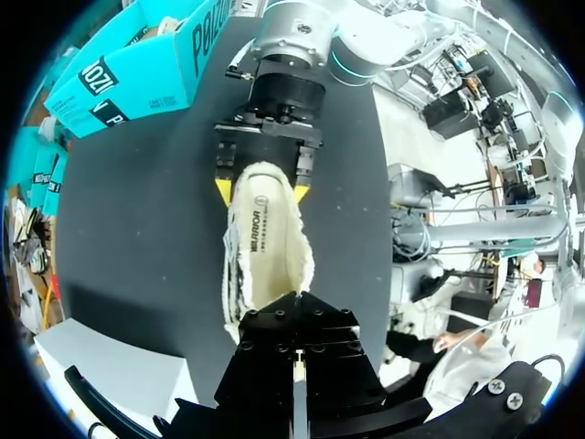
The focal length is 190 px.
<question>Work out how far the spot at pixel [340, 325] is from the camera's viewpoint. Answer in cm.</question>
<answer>7.7</answer>
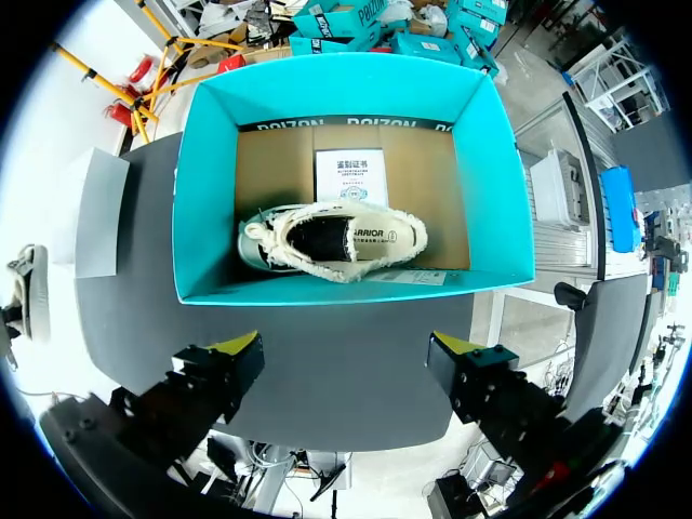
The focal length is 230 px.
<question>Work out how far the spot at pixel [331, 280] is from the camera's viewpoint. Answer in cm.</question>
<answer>24.0</answer>
